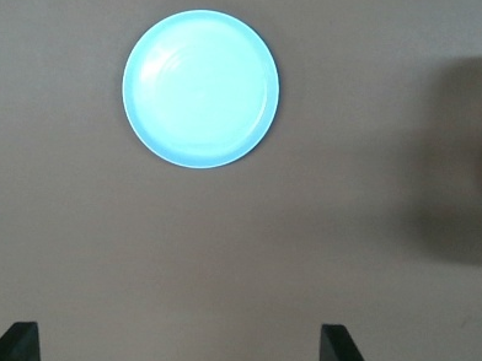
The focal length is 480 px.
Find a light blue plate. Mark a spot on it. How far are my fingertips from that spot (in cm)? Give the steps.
Where the fingertips would meet: pixel (179, 351), depth ≈ 16.4 cm
Light blue plate: pixel (201, 80), depth ≈ 57.4 cm
Ahead = object depth − fingertip depth = 57.4 − 16.4 = 41.0 cm
Right of the fingertips ≈ 0.0 cm
Down from the fingertips ≈ -17.2 cm
Straight-line distance = √(ahead² + right² + down²) = √(41.0² + 0.0² + (-17.2)²) = 44.5 cm
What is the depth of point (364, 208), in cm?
59.7
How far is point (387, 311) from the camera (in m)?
0.617
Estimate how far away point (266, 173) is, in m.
0.595
